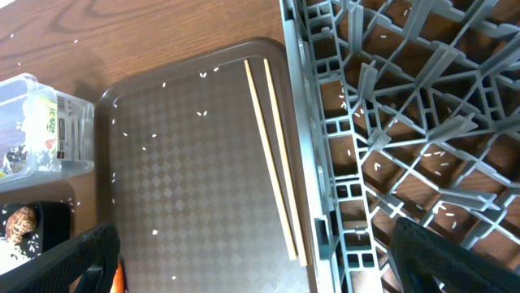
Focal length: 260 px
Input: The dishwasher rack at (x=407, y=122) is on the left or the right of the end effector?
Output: right
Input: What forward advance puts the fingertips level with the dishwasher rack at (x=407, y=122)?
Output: roughly 0.165 m
